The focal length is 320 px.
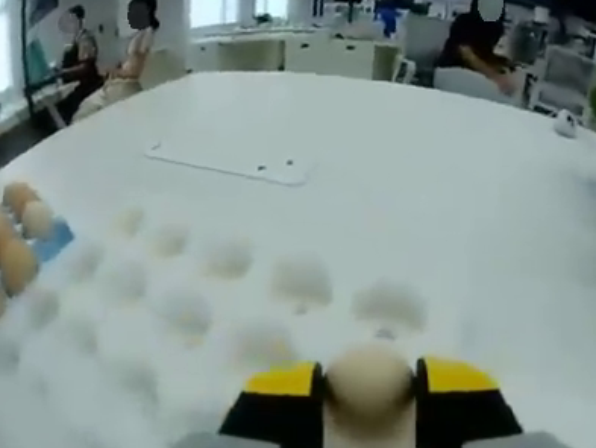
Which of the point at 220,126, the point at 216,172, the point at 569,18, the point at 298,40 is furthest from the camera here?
the point at 569,18

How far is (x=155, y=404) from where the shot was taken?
14.8 cm

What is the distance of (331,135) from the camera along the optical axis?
1.458 feet

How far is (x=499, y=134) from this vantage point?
45.7 cm

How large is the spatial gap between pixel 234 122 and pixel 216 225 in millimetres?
290

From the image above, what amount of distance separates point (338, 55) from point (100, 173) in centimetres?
232.5

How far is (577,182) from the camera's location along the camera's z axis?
319 millimetres

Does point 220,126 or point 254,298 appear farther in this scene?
point 220,126

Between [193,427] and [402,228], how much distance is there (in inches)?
8.73

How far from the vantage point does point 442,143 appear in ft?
1.377

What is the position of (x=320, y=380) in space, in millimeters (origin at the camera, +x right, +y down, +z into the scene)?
(5, 53, 99)

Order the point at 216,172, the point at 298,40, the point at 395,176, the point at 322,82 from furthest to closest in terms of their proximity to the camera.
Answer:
the point at 298,40 → the point at 322,82 → the point at 216,172 → the point at 395,176

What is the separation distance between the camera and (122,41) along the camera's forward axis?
3361 millimetres

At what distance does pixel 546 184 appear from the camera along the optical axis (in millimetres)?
316

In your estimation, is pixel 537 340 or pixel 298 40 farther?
pixel 298 40

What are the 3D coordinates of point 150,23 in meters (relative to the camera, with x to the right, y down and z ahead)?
(-1.140, -1.361, 1.768)

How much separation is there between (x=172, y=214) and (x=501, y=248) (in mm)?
308

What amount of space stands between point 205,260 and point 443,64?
200.1cm

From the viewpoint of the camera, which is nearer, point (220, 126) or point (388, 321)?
point (388, 321)

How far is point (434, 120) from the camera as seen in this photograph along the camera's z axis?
0.506 metres

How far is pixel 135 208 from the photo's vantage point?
1.027ft

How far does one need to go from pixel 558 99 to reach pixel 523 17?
3.420 m

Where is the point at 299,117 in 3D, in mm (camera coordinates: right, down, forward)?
(-2, -177, 516)
